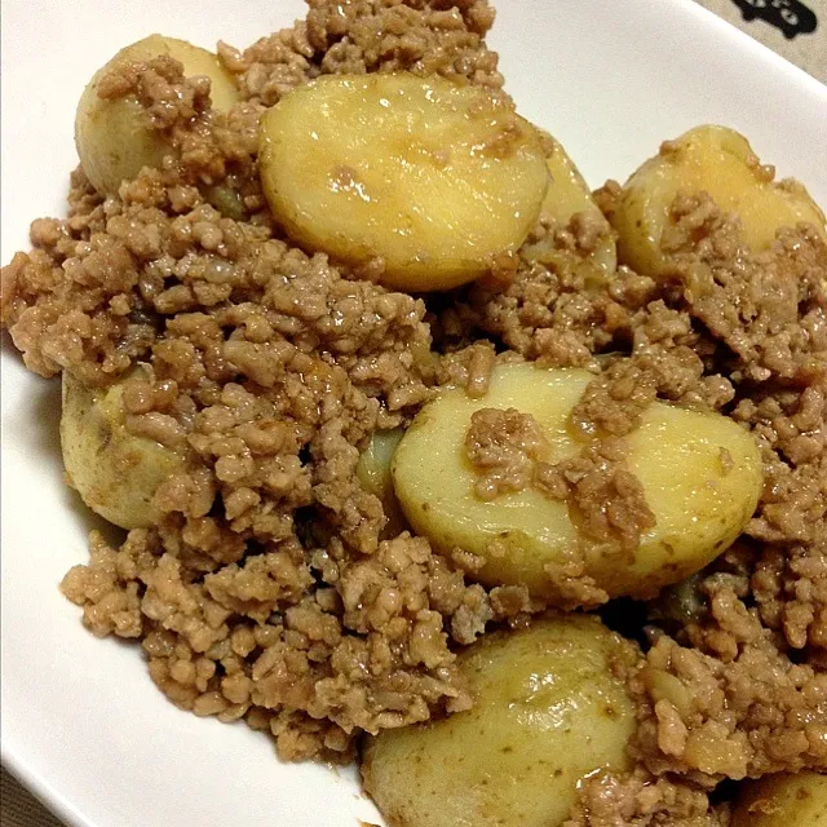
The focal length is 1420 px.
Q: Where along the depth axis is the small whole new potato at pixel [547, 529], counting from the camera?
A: 20.2 centimeters
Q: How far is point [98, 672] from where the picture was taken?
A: 20.2 centimeters
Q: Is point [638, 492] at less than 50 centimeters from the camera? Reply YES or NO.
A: YES
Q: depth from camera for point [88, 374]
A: 20.7 centimeters
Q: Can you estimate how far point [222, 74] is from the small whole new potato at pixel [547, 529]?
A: 9.6 centimeters
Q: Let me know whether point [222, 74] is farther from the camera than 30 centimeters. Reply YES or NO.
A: NO
